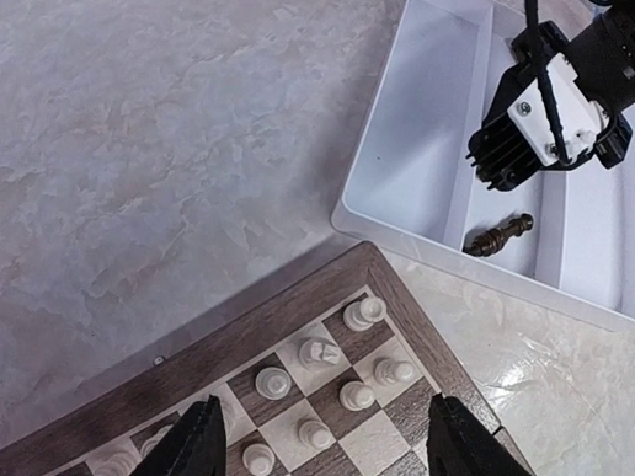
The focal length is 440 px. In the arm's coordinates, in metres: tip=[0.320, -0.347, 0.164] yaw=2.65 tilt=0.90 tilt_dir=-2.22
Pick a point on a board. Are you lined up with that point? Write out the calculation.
Board: pixel (374, 459)
Where the gripper would land, going straight down: (279, 404)
Error right in the image ≈ 0.051 m
Error up in the image ≈ -0.033 m
Image right, in the arm's axes = (cos(yaw), sin(yaw)) = (cos(2.65), sin(2.65)) = (-0.882, 0.472)
Image up, in the arm's axes = (-sin(yaw), cos(yaw)) = (-0.472, -0.882)
Move = error right × image right + error up × image up = 0.051 × (-0.882, 0.472) + (-0.033) × (-0.472, -0.882) = (-0.029, 0.053) m
Goal = tip + move = (0.320, -0.347) + (-0.029, 0.053) = (0.291, -0.294) m
Length of the move = √((-0.029)² + 0.053²) = 0.060 m
Lined up (within 0.02 m)? 0.060 ≥ 0.02, so no
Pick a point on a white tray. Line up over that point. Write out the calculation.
White tray: pixel (412, 198)
Where the gripper would land, going straight down: (279, 404)
Error right in the image ≈ 0.093 m
Error up in the image ≈ 0.134 m
Image right, in the arm's axes = (cos(yaw), sin(yaw)) = (cos(2.65), sin(2.65)) = (-0.882, 0.472)
Image up, in the arm's axes = (-sin(yaw), cos(yaw)) = (-0.472, -0.882)
Move = error right × image right + error up × image up = 0.093 × (-0.882, 0.472) + 0.134 × (-0.472, -0.882) = (-0.145, -0.074) m
Goal = tip + move = (0.320, -0.347) + (-0.145, -0.074) = (0.175, -0.421) m
Length of the move = √((-0.145)² + (-0.074)²) = 0.163 m
Already lined up (within 0.02 m)? 0.163 ≥ 0.02, so no
